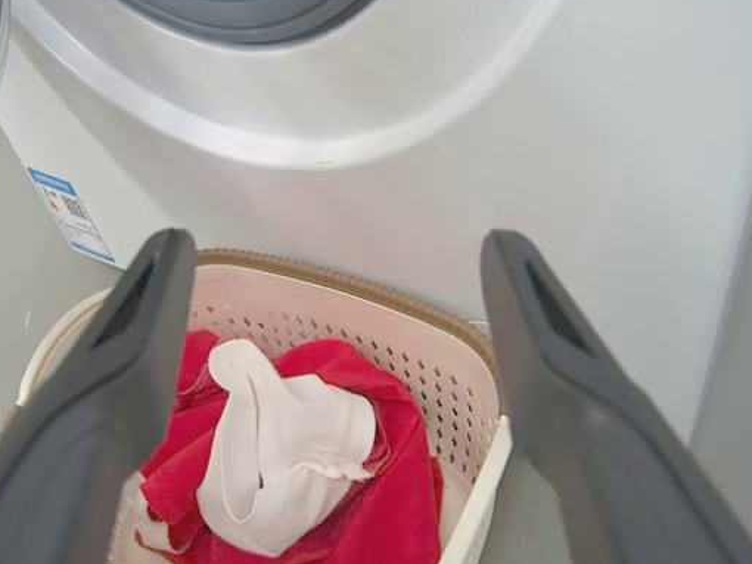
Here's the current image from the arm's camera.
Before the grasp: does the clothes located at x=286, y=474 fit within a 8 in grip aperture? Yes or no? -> Yes.
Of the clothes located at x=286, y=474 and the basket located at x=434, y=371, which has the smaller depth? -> Looks like the clothes.
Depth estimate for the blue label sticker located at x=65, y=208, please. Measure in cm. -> About 72.9 cm from the camera.
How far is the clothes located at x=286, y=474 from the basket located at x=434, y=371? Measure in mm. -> Estimated: 128 mm.
